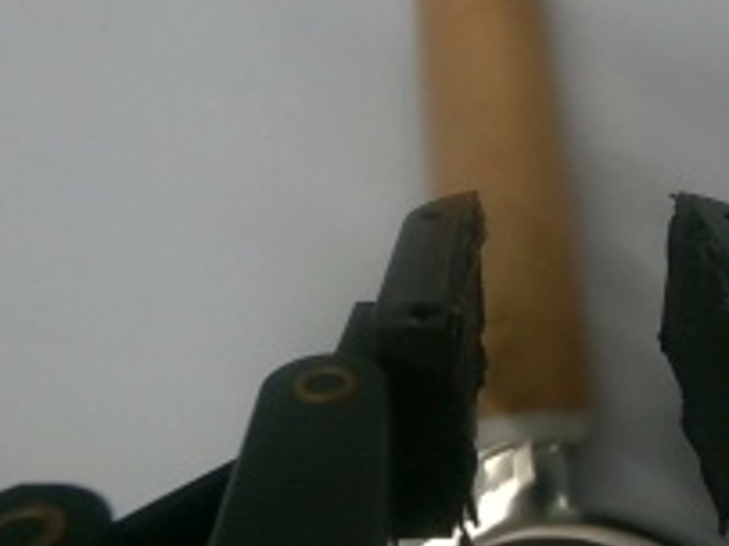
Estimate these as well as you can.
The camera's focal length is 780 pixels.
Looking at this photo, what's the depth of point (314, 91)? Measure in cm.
Depth: 15.4 cm.
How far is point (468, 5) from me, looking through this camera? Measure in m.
Estimated at 0.142 m.
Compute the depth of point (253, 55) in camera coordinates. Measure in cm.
Around 16.0 cm.
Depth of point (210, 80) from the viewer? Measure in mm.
Close to 161 mm.
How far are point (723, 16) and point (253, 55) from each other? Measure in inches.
Best guess: 3.6 in.
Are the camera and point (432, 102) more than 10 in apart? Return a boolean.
False
